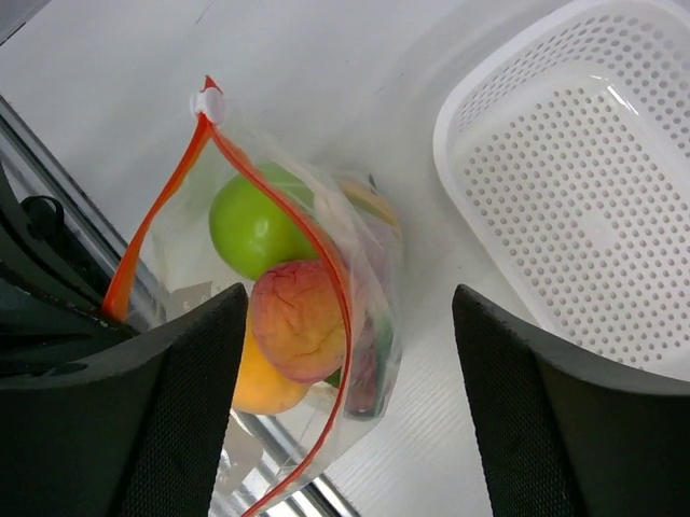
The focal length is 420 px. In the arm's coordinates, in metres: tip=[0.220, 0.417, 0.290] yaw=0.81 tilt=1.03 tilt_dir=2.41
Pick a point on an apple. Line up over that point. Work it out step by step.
Apple: pixel (250, 228)
Spot straight below the gripper: (363, 316)
Error right in the picture ≈ -0.063 m
Error up in the picture ≈ 0.050 m
Picture right, in the arm's axes = (cos(yaw), sin(yaw)) = (cos(0.81), sin(0.81)) = (0.689, 0.724)
Picture up, in the arm's axes = (-sin(yaw), cos(yaw)) = (-0.724, 0.689)
Move = error right × picture right + error up × picture up = -0.063 × (0.689, 0.724) + 0.050 × (-0.724, 0.689) = (-0.080, -0.011) m
Target = tip + move = (0.220, 0.417) + (-0.080, -0.011) = (0.140, 0.406) m
Distance to move = √((-0.080)² + (-0.011)²) = 0.081 m
Already lined up (within 0.02 m)? 0.081 ≥ 0.02, so no
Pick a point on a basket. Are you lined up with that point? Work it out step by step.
Basket: pixel (582, 183)
Spot straight below the gripper: (363, 316)
Error right in the picture ≈ 0.216 m
Error up in the picture ≈ 0.126 m
Picture right, in the arm's axes = (cos(yaw), sin(yaw)) = (cos(0.81), sin(0.81)) = (0.689, 0.724)
Picture up, in the arm's axes = (-sin(yaw), cos(yaw)) = (-0.724, 0.689)
Move = error right × picture right + error up × picture up = 0.216 × (0.689, 0.724) + 0.126 × (-0.724, 0.689) = (0.058, 0.243) m
Target = tip + move = (0.220, 0.417) + (0.058, 0.243) = (0.278, 0.660) m
Distance to move = √(0.058² + 0.243²) = 0.250 m
Lined up (within 0.02 m)? 0.250 ≥ 0.02, so no
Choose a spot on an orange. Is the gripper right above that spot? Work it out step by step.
Orange: pixel (259, 386)
Spot straight below the gripper: (363, 316)
Error right in the picture ≈ -0.060 m
Error up in the picture ≈ -0.044 m
Picture right, in the arm's axes = (cos(yaw), sin(yaw)) = (cos(0.81), sin(0.81)) = (0.689, 0.724)
Picture up, in the arm's axes = (-sin(yaw), cos(yaw)) = (-0.724, 0.689)
Move = error right × picture right + error up × picture up = -0.060 × (0.689, 0.724) + (-0.044) × (-0.724, 0.689) = (-0.009, -0.074) m
Target = tip + move = (0.220, 0.417) + (-0.009, -0.074) = (0.211, 0.343) m
Distance to move = √((-0.009)² + (-0.074)²) = 0.075 m
Lined up (within 0.02 m)? 0.075 ≥ 0.02, so no
